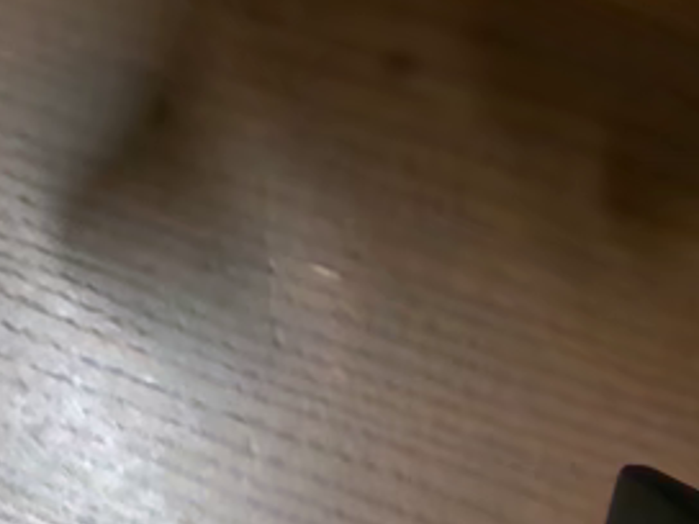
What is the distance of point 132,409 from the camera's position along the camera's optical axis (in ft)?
0.483

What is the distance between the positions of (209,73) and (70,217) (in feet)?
0.112

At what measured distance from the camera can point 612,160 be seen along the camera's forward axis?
14.0 centimetres

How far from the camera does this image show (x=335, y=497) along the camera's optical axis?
15.2cm

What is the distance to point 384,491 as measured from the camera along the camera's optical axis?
0.500 feet

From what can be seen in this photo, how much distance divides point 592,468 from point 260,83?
3.35 inches

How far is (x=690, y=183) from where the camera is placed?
14.1cm

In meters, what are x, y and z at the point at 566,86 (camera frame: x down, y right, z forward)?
(-0.027, 0.032, 0.137)

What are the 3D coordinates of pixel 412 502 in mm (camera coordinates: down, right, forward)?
(42, 10, 153)

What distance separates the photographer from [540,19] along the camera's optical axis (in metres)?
0.134

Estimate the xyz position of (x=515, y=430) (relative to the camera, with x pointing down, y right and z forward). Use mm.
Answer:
(28, 27, 150)

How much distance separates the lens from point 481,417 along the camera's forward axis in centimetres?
14.9

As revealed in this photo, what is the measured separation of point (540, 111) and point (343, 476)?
0.228 feet

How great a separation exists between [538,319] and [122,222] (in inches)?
2.77

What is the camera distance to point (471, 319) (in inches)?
5.71

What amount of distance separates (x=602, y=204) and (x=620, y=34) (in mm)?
25

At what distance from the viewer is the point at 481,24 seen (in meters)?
0.134
